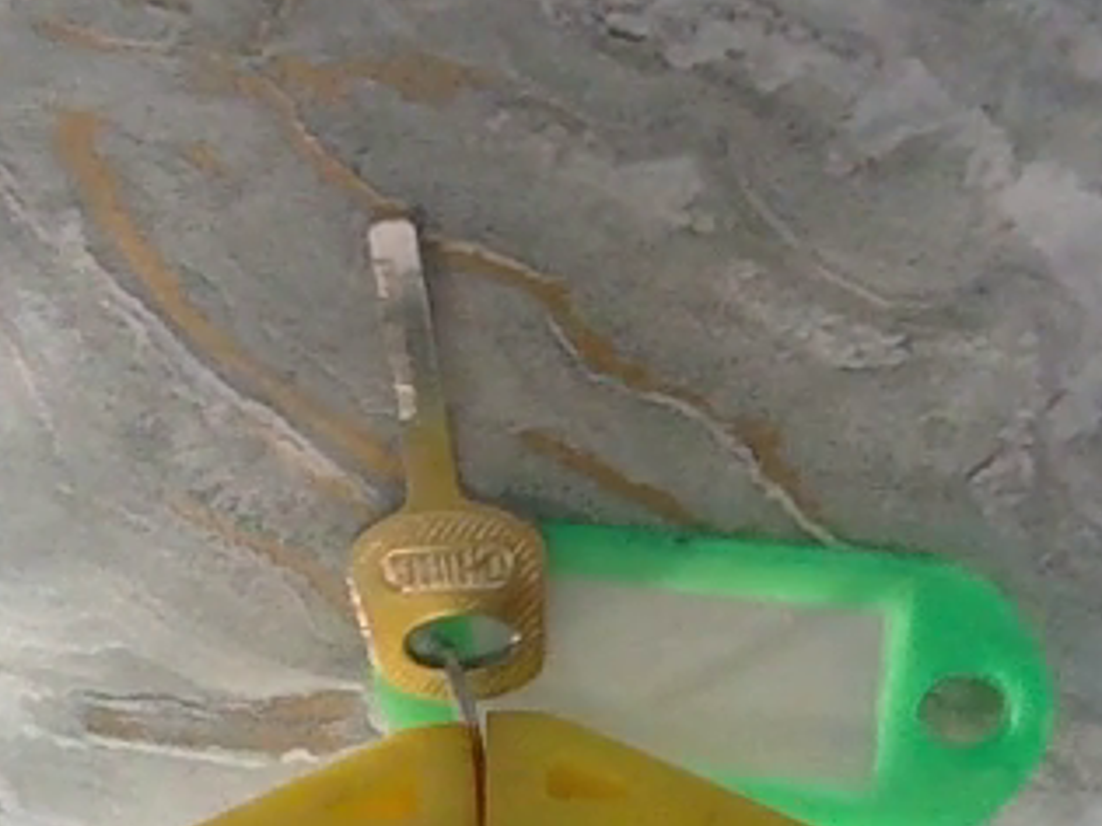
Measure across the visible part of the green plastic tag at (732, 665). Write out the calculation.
Physical size ≈ 3.7 cm
Edges: (547, 625), (1046, 734)
Size in pixels = √((1046 − 547)² + (734 − 625)²) = 511 px
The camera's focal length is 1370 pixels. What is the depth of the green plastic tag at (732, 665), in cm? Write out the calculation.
Depth = focal length × physical size / size in pixels = 1370 × 3.7 / 511 = 9.9 cm
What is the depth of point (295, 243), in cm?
9.6
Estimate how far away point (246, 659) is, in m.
0.11
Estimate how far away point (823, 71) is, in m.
0.09
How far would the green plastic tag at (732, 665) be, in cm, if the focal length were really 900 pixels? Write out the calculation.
Depth = focal length × physical size / size in pixels = 900 × 3.7 / 511 = 6.5 cm
